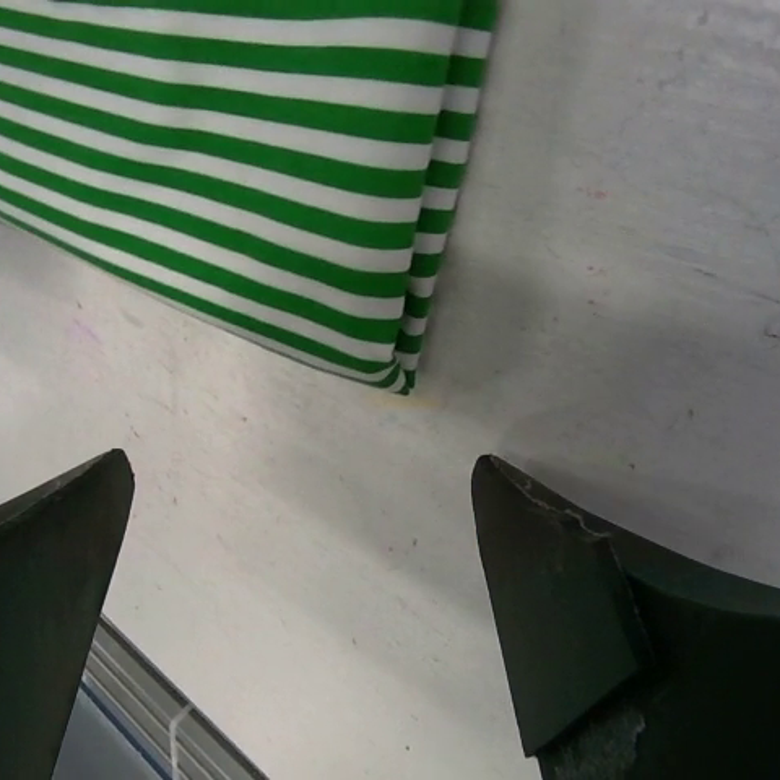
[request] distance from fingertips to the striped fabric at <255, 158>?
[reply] About 71 millimeters
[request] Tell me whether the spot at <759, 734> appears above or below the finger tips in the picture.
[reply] Below
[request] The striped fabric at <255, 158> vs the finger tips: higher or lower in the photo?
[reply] Higher
